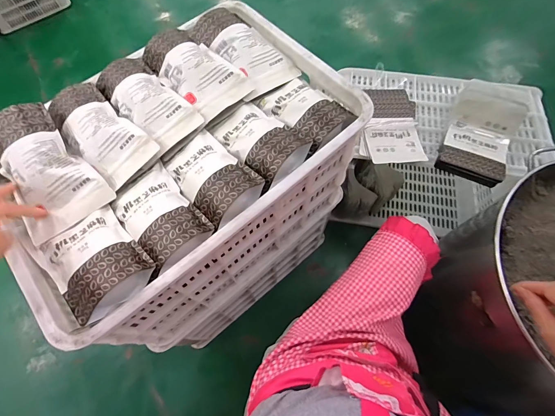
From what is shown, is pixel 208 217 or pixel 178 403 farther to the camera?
pixel 178 403

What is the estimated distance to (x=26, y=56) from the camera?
1719mm

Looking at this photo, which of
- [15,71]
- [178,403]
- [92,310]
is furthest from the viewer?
[15,71]

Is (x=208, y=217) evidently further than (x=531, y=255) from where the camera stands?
No

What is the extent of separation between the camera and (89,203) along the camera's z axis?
18.33 inches

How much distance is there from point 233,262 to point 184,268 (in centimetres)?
20.6

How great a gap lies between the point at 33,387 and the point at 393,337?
1.051 meters

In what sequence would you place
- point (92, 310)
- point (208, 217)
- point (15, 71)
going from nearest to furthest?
point (92, 310), point (208, 217), point (15, 71)

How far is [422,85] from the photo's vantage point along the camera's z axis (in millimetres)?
935

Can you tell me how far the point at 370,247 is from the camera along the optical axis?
25.45 inches

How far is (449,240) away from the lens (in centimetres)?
116.3

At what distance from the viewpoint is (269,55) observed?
60.7 centimetres

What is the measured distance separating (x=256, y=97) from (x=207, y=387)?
3.001ft

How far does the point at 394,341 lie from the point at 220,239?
39.7 cm

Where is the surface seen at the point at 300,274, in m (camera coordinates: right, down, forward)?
(0.085, 0.253, 1.153)

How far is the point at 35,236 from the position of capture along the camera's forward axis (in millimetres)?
446

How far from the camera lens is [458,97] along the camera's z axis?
870mm

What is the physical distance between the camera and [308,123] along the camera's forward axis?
53.2 cm

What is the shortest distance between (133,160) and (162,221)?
0.432 ft

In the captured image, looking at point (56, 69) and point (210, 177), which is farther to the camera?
point (56, 69)

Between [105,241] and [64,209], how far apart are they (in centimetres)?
10.2

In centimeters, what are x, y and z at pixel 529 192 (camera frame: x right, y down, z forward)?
(53.4, -3.3, 67.2)

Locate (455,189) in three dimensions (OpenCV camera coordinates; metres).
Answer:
(0.649, -0.066, 1.146)
